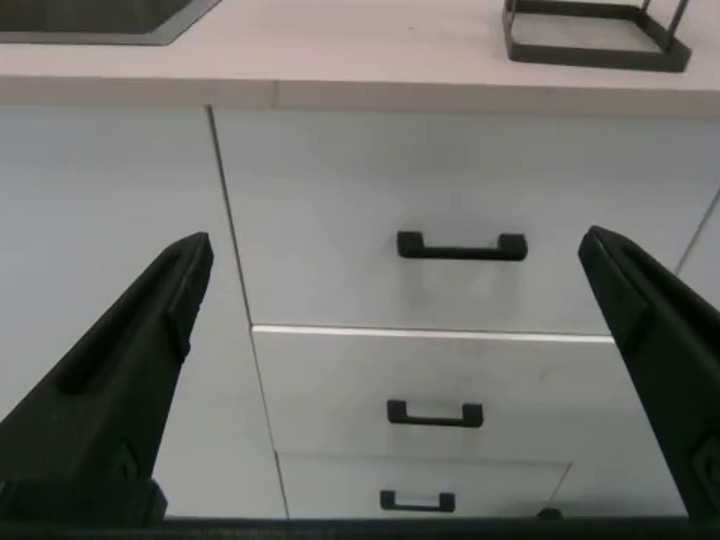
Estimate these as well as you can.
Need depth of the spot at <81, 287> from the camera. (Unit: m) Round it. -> 0.40 m
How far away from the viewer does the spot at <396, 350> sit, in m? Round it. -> 0.44 m
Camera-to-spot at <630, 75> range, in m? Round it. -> 0.29 m
